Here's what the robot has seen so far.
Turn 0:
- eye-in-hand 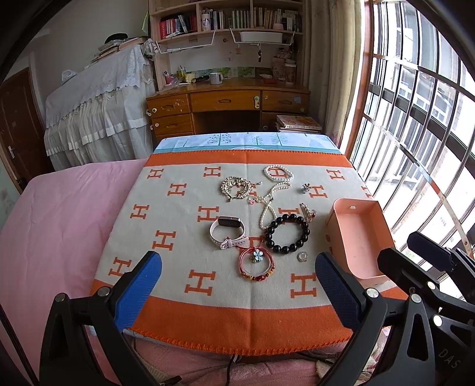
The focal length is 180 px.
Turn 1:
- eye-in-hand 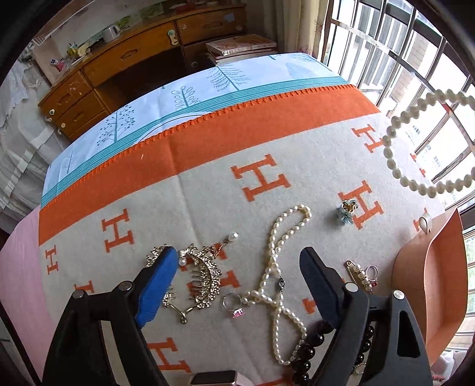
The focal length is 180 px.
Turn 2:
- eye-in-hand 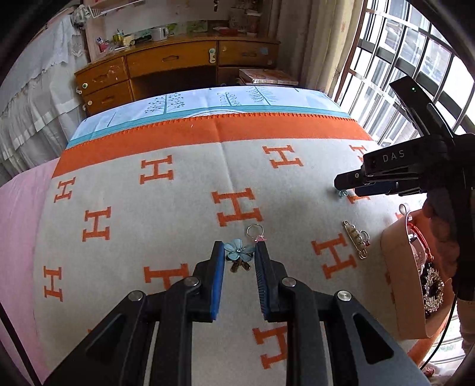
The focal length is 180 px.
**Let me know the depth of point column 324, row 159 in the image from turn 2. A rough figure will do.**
Approx. 25 centimeters

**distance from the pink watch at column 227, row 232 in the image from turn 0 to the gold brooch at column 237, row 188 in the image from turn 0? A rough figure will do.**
Approx. 13 centimeters

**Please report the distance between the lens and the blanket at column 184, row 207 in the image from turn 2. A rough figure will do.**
Approx. 19 centimeters

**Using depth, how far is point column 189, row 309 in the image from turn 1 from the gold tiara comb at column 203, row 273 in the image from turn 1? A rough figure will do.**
Approx. 4 centimeters

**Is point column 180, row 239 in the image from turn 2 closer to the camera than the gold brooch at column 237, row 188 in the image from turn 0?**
Yes

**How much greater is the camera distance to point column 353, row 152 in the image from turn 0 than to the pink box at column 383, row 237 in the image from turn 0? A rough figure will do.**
Approx. 70 centimeters

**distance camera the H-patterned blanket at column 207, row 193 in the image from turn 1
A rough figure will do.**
Approx. 18 centimeters

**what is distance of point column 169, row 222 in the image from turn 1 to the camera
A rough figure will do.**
Approx. 17 centimeters

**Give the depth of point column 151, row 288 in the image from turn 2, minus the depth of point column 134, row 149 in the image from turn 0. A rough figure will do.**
-113 centimeters

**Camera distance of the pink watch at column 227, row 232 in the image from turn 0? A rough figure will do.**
Approx. 35 centimeters

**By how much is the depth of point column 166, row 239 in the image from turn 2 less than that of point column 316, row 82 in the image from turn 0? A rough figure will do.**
78 centimeters

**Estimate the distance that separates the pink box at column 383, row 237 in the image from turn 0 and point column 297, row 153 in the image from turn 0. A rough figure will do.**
Approx. 36 centimeters

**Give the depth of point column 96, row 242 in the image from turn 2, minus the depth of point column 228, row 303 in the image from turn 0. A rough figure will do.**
-9 centimeters

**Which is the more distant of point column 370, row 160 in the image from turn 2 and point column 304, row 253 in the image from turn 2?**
Point column 304, row 253 in the image from turn 2

